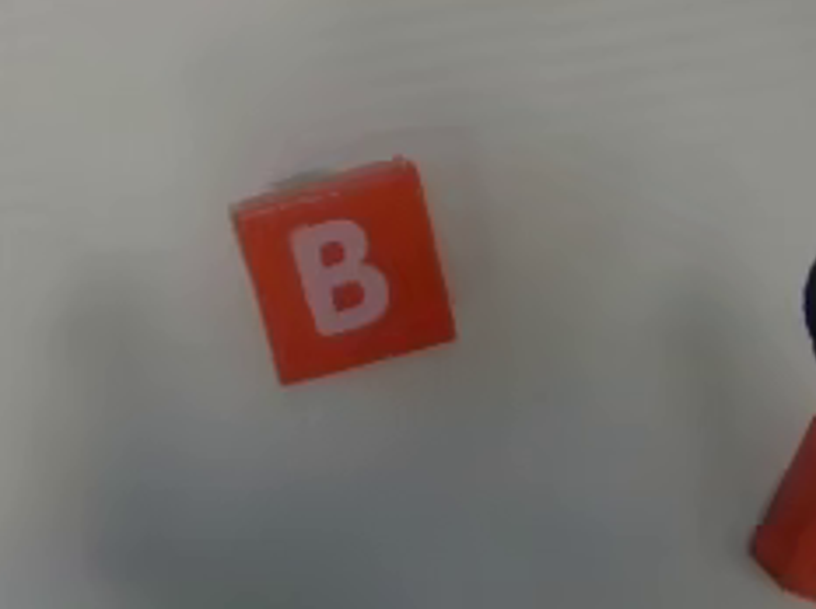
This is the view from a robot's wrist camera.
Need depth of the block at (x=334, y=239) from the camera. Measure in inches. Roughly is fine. around 7 inches
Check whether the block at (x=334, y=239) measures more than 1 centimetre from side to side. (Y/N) Y
